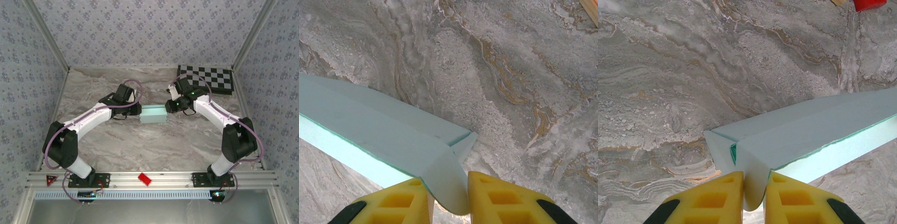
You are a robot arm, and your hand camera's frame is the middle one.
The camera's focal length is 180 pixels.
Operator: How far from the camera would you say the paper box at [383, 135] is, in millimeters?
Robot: Estimated at 104 millimeters.
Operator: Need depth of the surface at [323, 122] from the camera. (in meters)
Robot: I'd say 0.10 meters.
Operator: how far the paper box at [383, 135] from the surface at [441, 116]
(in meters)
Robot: I get 0.12 meters.
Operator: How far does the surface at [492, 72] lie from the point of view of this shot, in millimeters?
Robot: Maybe 203 millimeters.
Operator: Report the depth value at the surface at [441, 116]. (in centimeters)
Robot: 22 centimeters or so.
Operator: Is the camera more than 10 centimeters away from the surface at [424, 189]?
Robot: no
